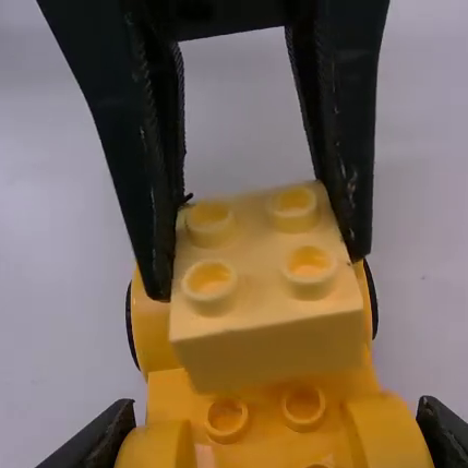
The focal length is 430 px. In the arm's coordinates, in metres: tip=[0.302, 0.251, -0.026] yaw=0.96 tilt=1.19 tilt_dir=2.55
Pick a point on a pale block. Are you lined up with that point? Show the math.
Pale block: at (266, 342)
Spot straight below the gripper: (280, 423)
Error right in the picture ≈ -0.001 m
Error up in the picture ≈ 0.002 m
Picture right, in the arm's axes = (cos(yaw), sin(yaw)) = (cos(0.96), sin(0.96)) = (0.574, 0.819)
Picture up, in the arm's axes = (-sin(yaw), cos(yaw)) = (-0.819, 0.574)
Move = error right · picture right + error up · picture up = -0.001 · (0.574, 0.819) + 0.002 · (-0.819, 0.574) = (-0.002, 0.000) m
Target = tip + move = (0.302, 0.251) + (-0.002, 0.000) = (0.300, 0.251) m
Distance to move = √((-0.002)² + 0.000²) = 0.002 m
Lined up (within 0.02 m)? 0.002 < 0.02, so yes
